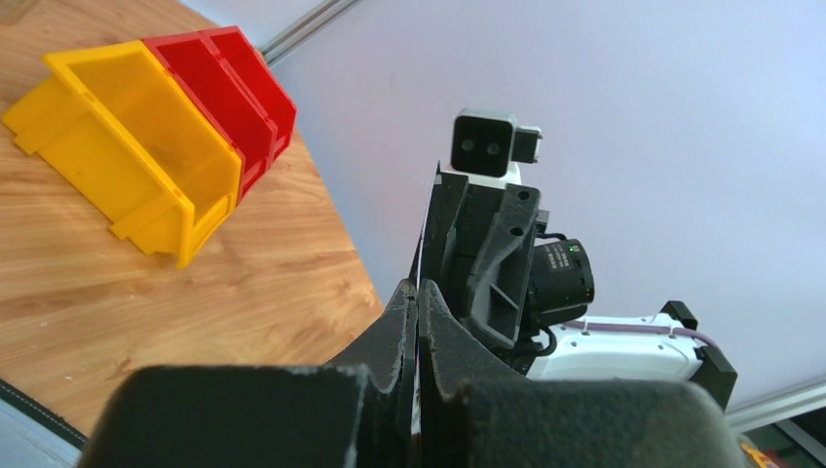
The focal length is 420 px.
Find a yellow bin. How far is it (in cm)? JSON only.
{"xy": [110, 121], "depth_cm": 31.2}
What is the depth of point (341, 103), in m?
0.854
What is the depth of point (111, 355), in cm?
31.2
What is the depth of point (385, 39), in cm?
82.7
